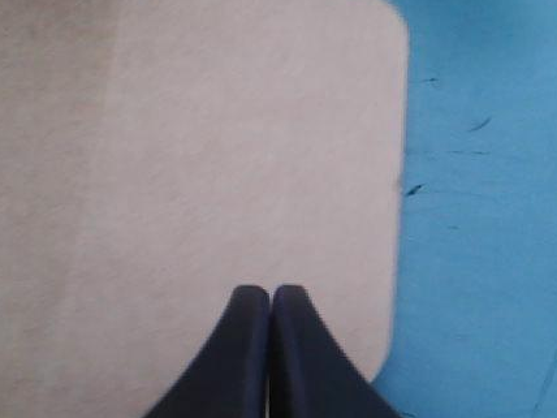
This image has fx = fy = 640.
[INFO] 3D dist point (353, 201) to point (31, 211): 11.2 cm
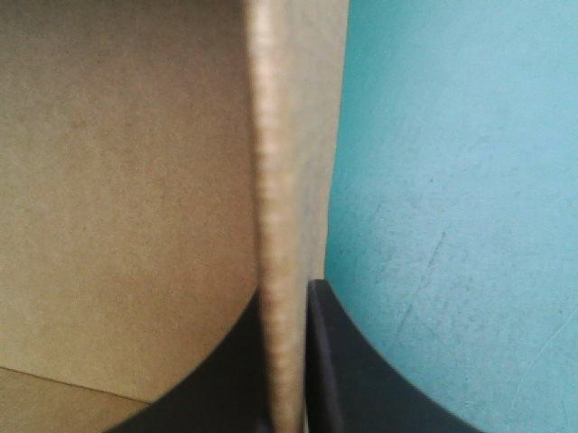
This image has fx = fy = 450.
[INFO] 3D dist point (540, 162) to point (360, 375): 28.5 cm
